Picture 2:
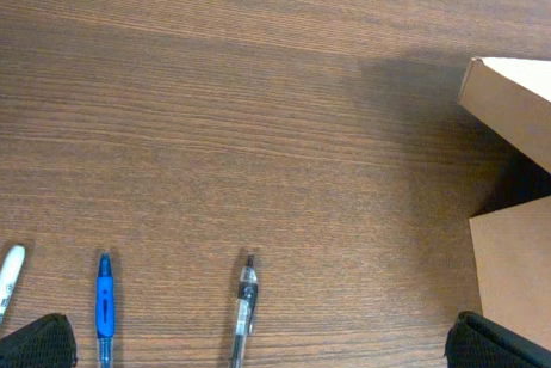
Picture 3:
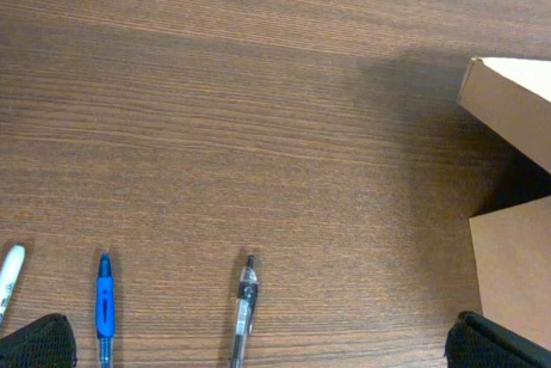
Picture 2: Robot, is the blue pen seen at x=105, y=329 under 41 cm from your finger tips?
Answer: yes
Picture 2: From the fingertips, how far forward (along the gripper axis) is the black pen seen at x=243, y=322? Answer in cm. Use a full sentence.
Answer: Along the tool axis, the black pen seen at x=243, y=322 sits beyond the tool tip by 14.0 cm.
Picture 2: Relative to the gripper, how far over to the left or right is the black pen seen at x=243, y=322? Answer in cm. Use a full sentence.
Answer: Measured left/right from the fingertips, the black pen seen at x=243, y=322 sits 1.6 cm to the left.
